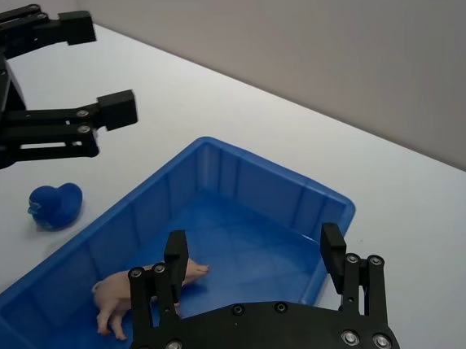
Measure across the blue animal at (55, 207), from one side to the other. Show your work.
Actual size: about 4.6 cm
Edges: (53, 187), (58, 230)
Size in the image = sqrt((58 - 53)^2 + (230 - 187)^2) = 43 px
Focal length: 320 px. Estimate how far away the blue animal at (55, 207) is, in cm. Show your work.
Distance from the camera = focal length * actual size / size in the image = 320 * 4.6 / 43 = 34.2 cm
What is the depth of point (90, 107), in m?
0.156
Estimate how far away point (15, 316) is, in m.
0.208
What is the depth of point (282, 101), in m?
0.572
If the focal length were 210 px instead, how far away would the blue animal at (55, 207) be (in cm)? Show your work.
Distance from the camera = focal length * actual size / size in the image = 210 * 4.6 / 43 = 22.5 cm
